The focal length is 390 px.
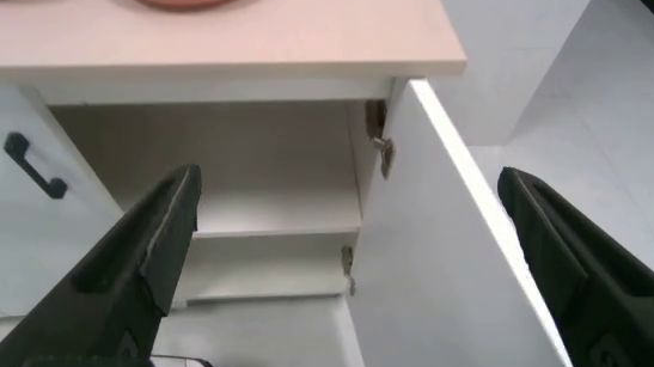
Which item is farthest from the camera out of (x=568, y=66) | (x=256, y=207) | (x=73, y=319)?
(x=568, y=66)

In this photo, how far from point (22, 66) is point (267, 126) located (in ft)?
1.54

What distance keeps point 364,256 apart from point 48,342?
2.133ft

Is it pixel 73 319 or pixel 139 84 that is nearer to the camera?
pixel 73 319

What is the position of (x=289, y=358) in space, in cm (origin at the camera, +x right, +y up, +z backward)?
(-8.6, -40.7, -91.2)

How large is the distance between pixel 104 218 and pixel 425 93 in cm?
49.5

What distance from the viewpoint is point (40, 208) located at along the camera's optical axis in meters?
0.55

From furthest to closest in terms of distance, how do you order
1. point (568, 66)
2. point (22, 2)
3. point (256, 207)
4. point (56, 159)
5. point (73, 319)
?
point (568, 66) > point (256, 207) > point (56, 159) > point (22, 2) > point (73, 319)

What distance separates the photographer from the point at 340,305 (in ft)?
3.20

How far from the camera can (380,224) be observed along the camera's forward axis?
22.11 inches

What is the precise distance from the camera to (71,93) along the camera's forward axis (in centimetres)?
38.1

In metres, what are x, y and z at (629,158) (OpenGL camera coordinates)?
(1.005, 0.083, -1.306)

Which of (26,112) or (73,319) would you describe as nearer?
(73,319)

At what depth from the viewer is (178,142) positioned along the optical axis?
746 millimetres

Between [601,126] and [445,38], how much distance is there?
4.310 ft

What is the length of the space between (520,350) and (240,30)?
348mm

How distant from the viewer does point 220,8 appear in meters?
0.38

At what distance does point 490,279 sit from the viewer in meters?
0.31

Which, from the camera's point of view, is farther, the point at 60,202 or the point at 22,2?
the point at 60,202

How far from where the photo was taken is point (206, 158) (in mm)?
731

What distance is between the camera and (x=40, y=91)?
0.38m

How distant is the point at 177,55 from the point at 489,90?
111.7 centimetres

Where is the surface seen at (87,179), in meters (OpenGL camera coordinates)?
(-0.305, 0.005, -0.498)
